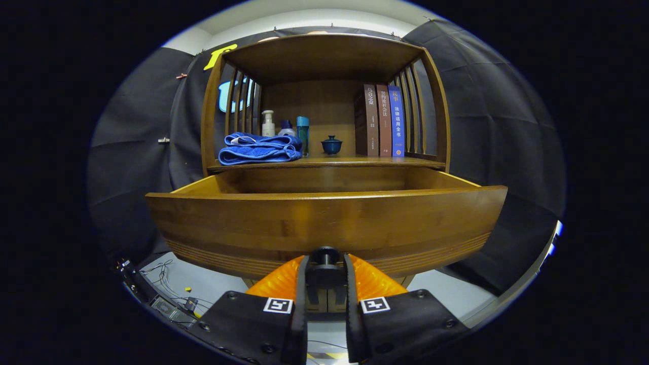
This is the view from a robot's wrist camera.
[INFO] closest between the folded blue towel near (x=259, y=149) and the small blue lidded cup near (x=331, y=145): folded blue towel
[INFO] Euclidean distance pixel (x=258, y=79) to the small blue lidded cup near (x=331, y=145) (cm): 43.1
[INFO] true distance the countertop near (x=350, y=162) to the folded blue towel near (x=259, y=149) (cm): 18.5
